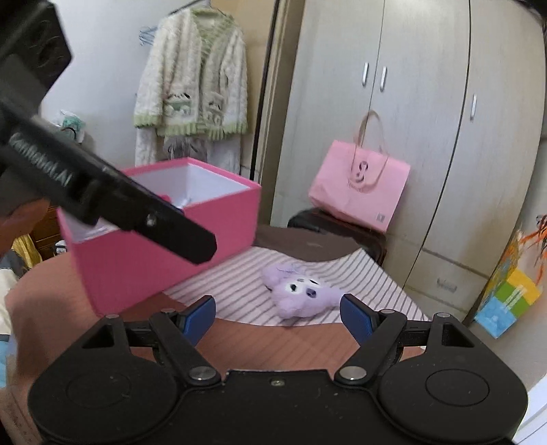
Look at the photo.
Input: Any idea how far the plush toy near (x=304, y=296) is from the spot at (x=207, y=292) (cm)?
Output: 12.7 centimetres
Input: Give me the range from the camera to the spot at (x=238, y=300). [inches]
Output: 12.8 inches
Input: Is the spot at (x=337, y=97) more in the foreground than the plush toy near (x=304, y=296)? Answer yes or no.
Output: No
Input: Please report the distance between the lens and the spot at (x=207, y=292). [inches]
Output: 12.8 inches
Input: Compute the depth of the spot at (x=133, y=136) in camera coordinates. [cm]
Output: 137.7 centimetres
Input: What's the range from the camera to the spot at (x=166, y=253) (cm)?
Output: 29.1 centimetres
